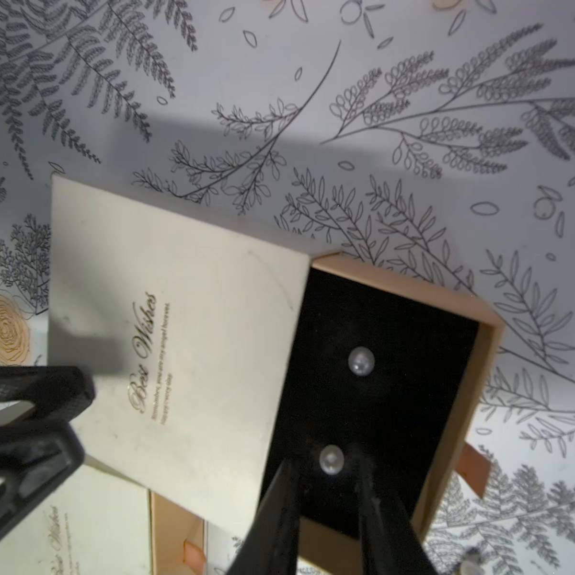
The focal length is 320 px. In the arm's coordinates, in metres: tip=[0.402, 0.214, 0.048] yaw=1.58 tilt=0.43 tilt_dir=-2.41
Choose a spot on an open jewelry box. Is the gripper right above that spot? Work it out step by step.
Open jewelry box: at (180, 308)
Where the gripper would land: (333, 460)
Offset right in the picture ≈ -0.046 m
Offset up in the picture ≈ 0.044 m
Picture right, in the arm's axes = (cos(yaw), sin(yaw)) = (cos(1.58), sin(1.58)) = (-0.009, 1.000)
Picture up, in the arm's axes = (-sin(yaw), cos(yaw)) = (-1.000, -0.009)
Move = offset right × picture right + offset up × picture up = -0.046 × (-0.009, 1.000) + 0.044 × (-1.000, -0.009) = (-0.044, -0.046) m
Goal = tip + move = (0.402, 0.214) + (-0.044, -0.046) = (0.358, 0.168) m
Distance to move = √((-0.044)² + (-0.046)²) = 0.064 m
Lined up (within 0.02 m)? 0.064 ≥ 0.02, so no
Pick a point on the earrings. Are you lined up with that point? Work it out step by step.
Earrings: at (361, 361)
Where the gripper would land: (333, 460)
Offset right in the picture ≈ 0.009 m
Offset up in the picture ≈ 0.032 m
Picture right, in the arm's axes = (cos(yaw), sin(yaw)) = (cos(1.58), sin(1.58)) = (-0.009, 1.000)
Picture up, in the arm's axes = (-sin(yaw), cos(yaw)) = (-1.000, -0.009)
Move = offset right × picture right + offset up × picture up = 0.009 × (-0.009, 1.000) + 0.032 × (-1.000, -0.009) = (-0.032, 0.009) m
Goal = tip + move = (0.402, 0.214) + (-0.032, 0.009) = (0.370, 0.223) m
Distance to move = √((-0.032)² + 0.009²) = 0.033 m
Lined up (within 0.02 m)? 0.033 ≥ 0.02, so no
